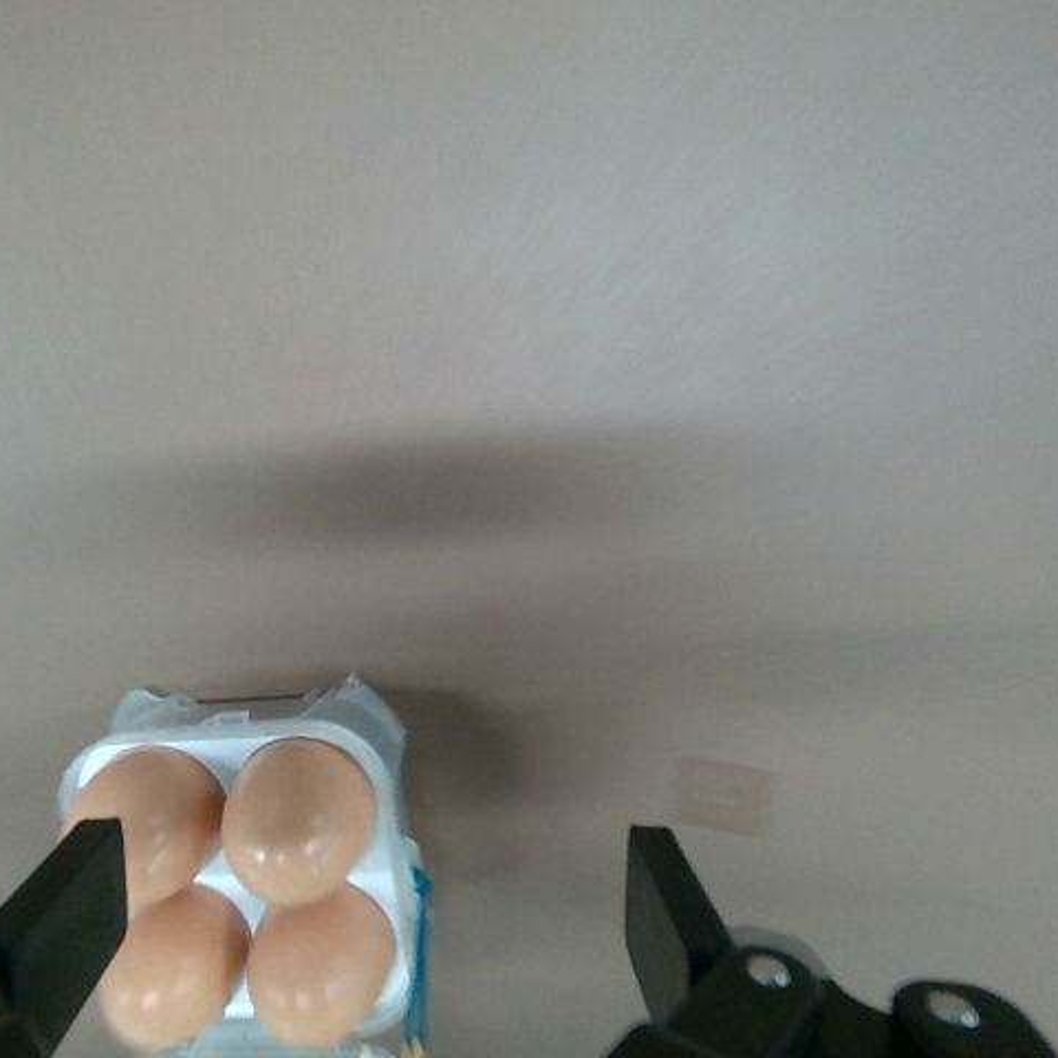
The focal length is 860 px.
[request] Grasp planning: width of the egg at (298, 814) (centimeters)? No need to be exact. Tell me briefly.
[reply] Looks like 4 cm.
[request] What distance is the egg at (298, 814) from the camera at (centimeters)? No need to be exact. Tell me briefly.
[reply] Maybe 23 cm.
